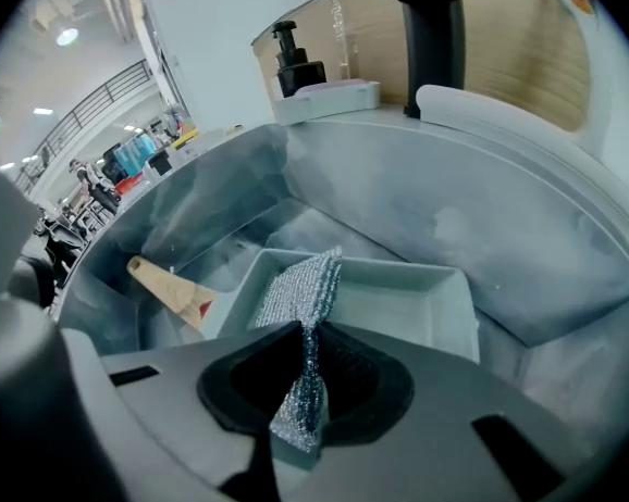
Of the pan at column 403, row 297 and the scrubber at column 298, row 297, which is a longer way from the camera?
the pan
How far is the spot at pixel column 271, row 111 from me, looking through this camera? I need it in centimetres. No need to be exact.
39cm
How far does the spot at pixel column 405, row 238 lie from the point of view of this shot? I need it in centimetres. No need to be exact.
15cm
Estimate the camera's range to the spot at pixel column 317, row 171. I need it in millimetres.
187mm
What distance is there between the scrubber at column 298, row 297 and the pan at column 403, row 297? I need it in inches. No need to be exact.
4in
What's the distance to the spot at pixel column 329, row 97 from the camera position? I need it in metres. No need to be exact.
0.13m
